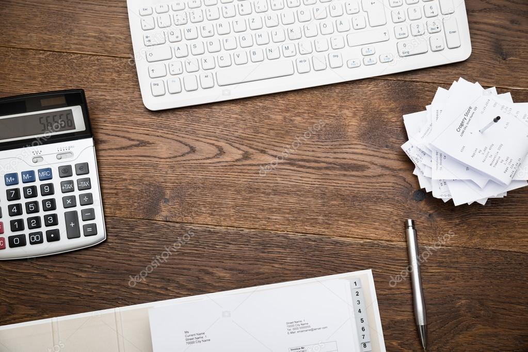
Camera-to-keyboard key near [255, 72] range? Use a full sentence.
The estimated depth of the keyboard key near [255, 72] from the camera is 27.2 inches.

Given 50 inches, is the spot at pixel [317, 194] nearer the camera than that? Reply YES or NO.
YES

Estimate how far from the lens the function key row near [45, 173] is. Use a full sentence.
Judging by eye, the function key row near [45, 173] is 26.6 inches from the camera.

